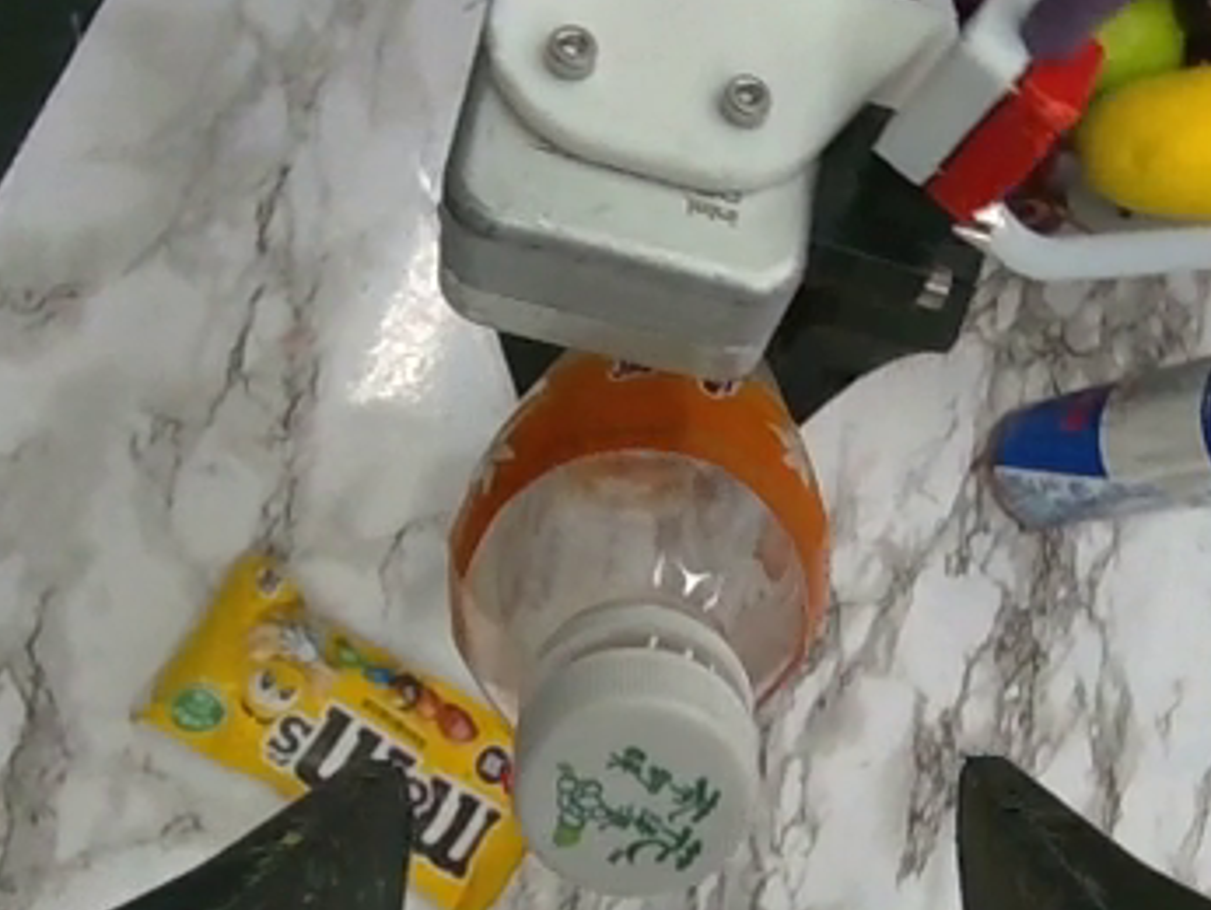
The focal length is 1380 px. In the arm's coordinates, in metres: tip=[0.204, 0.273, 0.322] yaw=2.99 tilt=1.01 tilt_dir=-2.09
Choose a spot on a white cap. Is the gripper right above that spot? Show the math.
White cap: at (635, 736)
Going straight down, the gripper lands at: (629, 786)
Gap right in the image ≈ -0.001 m
Gap up in the image ≈ 0.006 m
Image right, in the arm's axes = (cos(yaw), sin(yaw)) = (cos(2.99), sin(2.99)) = (-0.989, 0.151)
Image up, in the arm's axes = (-sin(yaw), cos(yaw)) = (-0.151, -0.989)
Move = gap right × image right + gap up × image up = -0.001 × (-0.989, 0.151) + 0.006 × (-0.151, -0.989) = (0.000, -0.006) m
Goal = tip + move = (0.204, 0.273) + (0.000, -0.006) = (0.204, 0.267) m
Length of the move = √(0.000² + (-0.006)²) = 0.006 m
Lined up (within 0.02 m)? 0.006 < 0.02, so yes
